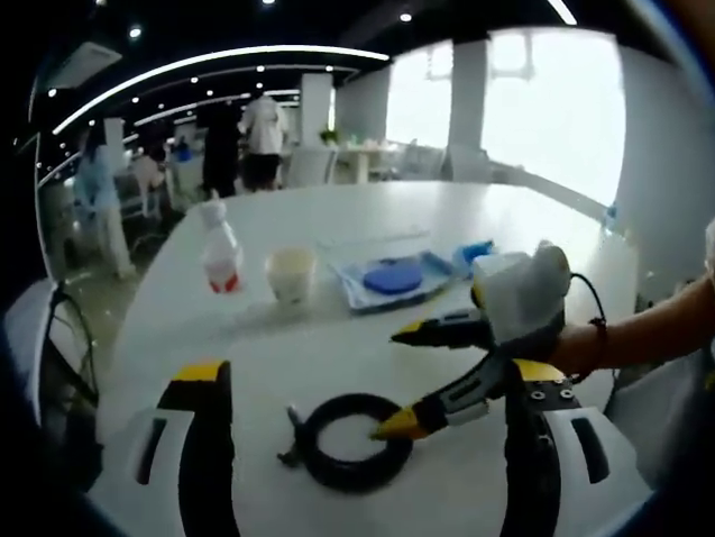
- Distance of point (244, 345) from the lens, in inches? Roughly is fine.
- 11 in.
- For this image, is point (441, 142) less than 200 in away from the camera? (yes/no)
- Yes.
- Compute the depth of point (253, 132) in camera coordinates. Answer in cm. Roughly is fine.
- That's 200 cm.
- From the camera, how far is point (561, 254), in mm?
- I'd say 113 mm.
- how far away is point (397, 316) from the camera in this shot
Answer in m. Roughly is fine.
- 0.34 m from the camera.
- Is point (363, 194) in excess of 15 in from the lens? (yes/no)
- Yes.
